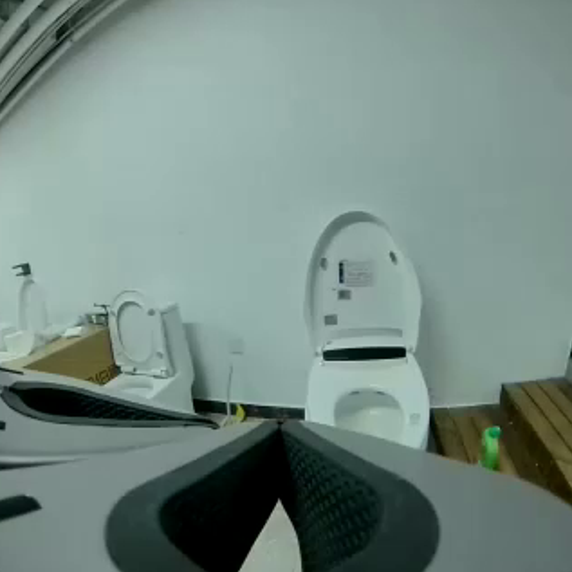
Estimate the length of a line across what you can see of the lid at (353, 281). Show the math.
Real span ≈ 41.4 cm
Edge pixels: (306, 282), (417, 280)
Span in pixels = sqrt((417 - 306)^2 + (282 - 280)^2) = 111 px
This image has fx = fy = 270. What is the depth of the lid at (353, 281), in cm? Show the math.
Depth = focal length * real span / span in pixels = 270 * 41.4 / 111 = 100.7 cm
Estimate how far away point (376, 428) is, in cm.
90.7
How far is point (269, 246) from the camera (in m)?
1.16
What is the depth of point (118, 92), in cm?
117.2
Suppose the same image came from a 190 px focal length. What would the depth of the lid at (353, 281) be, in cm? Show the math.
Depth = focal length * real span / span in pixels = 190 * 41.4 / 111 = 70.9 cm
